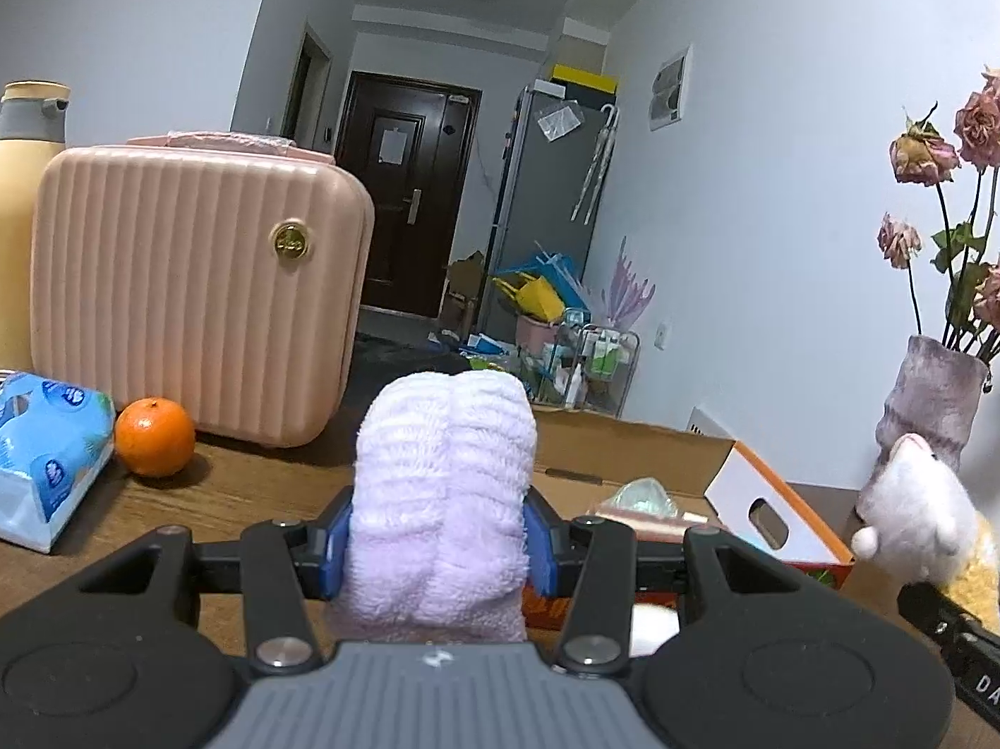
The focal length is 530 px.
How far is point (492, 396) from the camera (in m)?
0.156
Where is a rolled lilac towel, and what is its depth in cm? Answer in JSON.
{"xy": [443, 497], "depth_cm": 12.8}
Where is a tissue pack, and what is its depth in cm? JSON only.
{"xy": [20, 455], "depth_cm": 22.9}
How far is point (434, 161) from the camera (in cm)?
437.9
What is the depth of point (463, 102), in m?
4.216
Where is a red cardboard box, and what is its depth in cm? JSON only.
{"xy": [768, 518], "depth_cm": 37.6}
